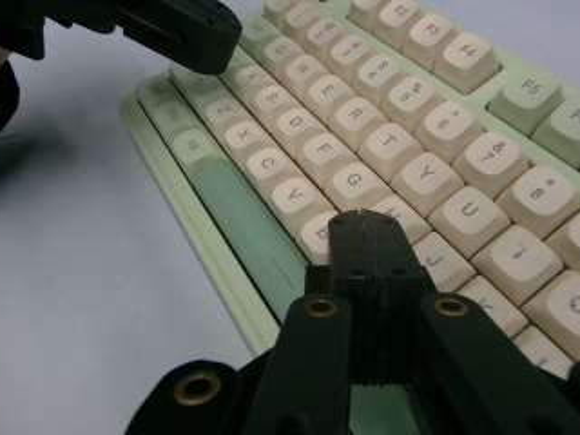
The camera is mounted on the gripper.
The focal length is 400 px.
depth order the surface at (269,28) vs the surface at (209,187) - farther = surface at (269,28)
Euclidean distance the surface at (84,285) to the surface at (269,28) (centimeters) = 14.3
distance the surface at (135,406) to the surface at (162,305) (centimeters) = 3.7
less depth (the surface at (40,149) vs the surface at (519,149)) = surface at (519,149)
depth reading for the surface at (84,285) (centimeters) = 17.6
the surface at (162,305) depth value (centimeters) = 16.1
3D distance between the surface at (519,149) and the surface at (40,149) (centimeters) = 24.1
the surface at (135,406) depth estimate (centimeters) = 14.2
